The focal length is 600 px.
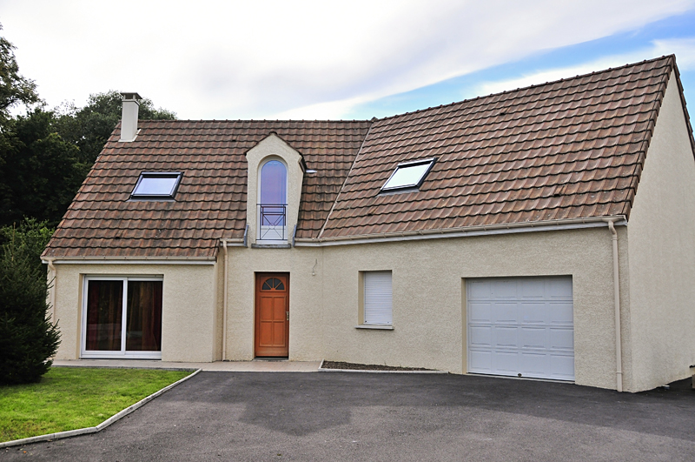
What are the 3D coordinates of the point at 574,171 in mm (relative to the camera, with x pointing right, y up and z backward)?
(4798, 1248, -12766)

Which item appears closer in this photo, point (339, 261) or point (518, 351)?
point (518, 351)

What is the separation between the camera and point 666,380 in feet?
40.4

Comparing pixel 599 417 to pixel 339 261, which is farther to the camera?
pixel 339 261

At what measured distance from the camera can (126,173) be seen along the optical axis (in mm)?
18656

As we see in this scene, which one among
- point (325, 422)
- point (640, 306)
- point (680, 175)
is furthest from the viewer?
point (680, 175)

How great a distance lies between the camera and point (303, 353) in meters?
16.2

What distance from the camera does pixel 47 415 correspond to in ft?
29.4

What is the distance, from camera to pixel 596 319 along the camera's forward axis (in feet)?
37.8

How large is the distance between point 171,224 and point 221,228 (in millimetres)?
1468

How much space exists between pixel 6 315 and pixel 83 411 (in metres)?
3.31

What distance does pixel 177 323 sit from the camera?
1595 cm

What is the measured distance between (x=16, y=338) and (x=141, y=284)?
5273 millimetres

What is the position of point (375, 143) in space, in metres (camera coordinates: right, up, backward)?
(0.88, 2.72, -18.91)

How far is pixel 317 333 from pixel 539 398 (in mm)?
7085

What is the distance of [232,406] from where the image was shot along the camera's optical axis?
33.4ft

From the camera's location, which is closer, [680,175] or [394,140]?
[680,175]

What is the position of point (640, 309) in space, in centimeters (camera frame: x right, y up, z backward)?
(558, -149, -1149)

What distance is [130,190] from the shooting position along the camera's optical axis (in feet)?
59.5

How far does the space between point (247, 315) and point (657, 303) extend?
9912mm

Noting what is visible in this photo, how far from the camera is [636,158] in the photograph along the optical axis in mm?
12000

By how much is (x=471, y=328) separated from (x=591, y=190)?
13.0ft

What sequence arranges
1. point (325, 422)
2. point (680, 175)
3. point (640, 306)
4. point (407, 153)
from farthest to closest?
point (407, 153)
point (680, 175)
point (640, 306)
point (325, 422)
